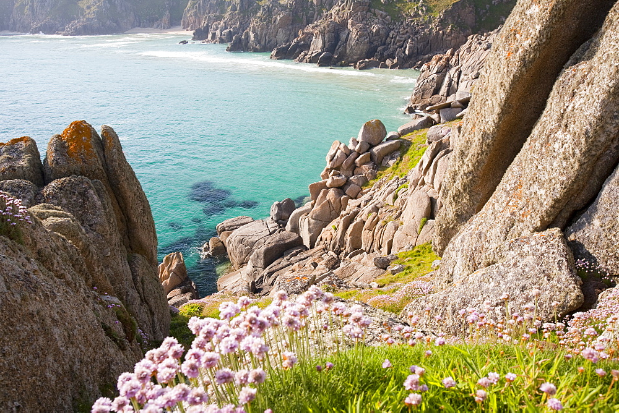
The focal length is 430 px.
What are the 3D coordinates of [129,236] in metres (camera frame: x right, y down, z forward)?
(-9.27, 1.55, 22.34)

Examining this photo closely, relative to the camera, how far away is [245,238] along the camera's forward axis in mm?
41281

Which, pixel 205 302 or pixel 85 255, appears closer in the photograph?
pixel 85 255

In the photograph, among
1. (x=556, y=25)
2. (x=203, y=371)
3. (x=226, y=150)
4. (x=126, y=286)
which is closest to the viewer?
(x=203, y=371)

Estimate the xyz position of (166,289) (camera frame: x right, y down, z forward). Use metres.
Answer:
(-12.49, 7.29, 37.94)

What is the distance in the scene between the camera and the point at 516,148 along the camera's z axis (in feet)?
55.2

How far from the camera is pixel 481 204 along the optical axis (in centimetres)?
1859

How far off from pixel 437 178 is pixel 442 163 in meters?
1.08

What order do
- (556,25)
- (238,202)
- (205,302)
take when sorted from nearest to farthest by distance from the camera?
(556,25)
(205,302)
(238,202)

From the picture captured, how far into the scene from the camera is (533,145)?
14508 millimetres

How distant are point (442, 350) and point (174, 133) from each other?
255ft

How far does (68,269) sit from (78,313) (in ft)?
7.36

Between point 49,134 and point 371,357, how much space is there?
79.9 metres

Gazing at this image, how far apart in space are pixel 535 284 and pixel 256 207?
42074 mm

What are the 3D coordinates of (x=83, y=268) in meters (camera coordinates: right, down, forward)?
(-7.99, 2.20, 15.34)

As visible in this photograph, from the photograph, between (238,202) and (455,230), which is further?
(238,202)

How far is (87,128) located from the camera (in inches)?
844

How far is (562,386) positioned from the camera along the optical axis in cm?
522

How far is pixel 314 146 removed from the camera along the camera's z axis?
69.4 meters

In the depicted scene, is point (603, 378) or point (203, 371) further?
point (203, 371)

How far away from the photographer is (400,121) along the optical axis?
71312 mm

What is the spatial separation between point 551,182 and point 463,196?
18.4 feet

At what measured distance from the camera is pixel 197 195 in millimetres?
56125
